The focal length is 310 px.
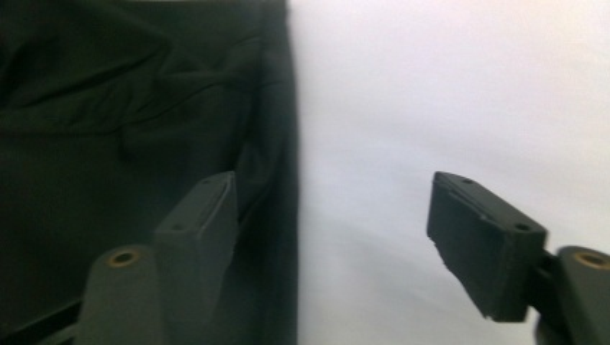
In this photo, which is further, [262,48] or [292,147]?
[262,48]

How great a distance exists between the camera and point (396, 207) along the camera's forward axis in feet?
0.52

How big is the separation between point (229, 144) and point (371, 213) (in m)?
0.09

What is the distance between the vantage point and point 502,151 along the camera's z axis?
0.17m

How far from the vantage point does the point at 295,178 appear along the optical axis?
163 mm

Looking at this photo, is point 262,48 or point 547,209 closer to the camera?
point 547,209

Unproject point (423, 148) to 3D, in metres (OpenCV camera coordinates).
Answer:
(0.067, -0.013, 0.175)

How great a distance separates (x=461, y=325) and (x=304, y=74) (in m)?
0.17

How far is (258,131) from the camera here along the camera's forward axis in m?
0.18

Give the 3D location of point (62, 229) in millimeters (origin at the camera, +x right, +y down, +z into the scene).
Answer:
(-126, 30, 162)

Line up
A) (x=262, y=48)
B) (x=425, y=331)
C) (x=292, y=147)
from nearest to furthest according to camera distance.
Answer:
(x=425, y=331), (x=292, y=147), (x=262, y=48)

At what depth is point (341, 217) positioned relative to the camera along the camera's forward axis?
0.522 ft

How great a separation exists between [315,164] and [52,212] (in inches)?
5.66

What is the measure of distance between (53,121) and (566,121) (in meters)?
0.30

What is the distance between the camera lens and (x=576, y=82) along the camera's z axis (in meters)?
0.19

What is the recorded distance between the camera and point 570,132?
0.17 metres

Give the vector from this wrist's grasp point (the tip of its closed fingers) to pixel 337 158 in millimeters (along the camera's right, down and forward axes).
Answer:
(10, -14, 65)

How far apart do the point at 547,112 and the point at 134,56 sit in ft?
0.88

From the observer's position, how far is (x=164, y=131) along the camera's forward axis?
0.607 feet

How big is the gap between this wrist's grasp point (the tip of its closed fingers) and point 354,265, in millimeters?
53

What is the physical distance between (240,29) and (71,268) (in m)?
0.18

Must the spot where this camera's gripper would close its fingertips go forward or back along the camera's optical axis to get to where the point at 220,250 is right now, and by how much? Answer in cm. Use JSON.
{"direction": "back", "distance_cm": 3.5}

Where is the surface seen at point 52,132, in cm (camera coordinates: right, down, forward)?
(-15.3, -2.4, 18.9)

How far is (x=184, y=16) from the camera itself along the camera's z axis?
23.5 cm

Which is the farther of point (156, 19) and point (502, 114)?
point (156, 19)

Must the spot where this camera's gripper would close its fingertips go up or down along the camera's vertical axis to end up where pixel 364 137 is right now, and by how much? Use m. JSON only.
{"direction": "up", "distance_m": 0.027}

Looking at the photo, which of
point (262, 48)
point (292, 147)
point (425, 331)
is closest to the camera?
point (425, 331)
